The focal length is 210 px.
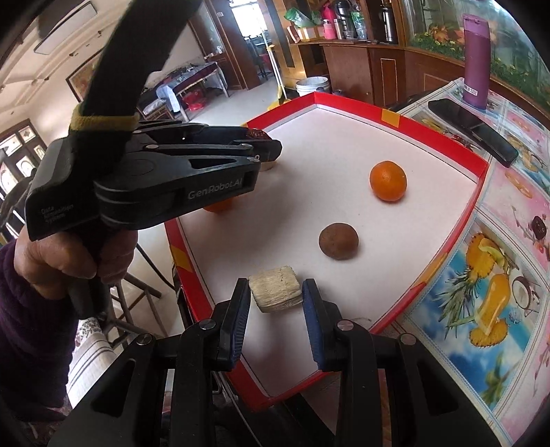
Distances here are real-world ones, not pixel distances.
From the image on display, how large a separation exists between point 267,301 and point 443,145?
21.7 centimetres

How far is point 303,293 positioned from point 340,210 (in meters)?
0.079

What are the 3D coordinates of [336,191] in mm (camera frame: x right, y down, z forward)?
(52, -28, 176)

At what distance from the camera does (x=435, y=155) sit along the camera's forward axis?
0.169 meters

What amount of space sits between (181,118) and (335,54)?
2761 mm

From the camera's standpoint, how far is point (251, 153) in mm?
127

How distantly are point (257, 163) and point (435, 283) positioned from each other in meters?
0.147

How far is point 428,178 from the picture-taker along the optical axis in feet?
0.514

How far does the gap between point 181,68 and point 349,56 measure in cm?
396.1

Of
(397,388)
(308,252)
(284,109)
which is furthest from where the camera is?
(284,109)

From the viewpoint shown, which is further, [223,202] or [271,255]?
[223,202]

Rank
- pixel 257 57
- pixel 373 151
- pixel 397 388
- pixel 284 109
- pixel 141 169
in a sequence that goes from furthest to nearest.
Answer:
pixel 257 57 → pixel 284 109 → pixel 373 151 → pixel 141 169 → pixel 397 388

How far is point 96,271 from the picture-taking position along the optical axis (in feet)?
0.303

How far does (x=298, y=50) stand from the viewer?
4.772 feet

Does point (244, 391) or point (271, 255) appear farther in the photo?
point (271, 255)

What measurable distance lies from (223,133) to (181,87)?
3399 mm

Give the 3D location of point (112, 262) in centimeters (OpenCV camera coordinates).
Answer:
(-10.2, 2.3, 10.3)

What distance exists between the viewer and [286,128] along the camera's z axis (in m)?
0.270

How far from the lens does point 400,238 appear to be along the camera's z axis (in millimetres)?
134

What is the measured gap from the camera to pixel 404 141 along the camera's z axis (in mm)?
194

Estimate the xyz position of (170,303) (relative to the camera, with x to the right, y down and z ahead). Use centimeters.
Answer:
(-59.7, 45.3, 104.0)

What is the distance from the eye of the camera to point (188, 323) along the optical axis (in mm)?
172

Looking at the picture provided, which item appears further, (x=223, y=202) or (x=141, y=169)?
(x=223, y=202)
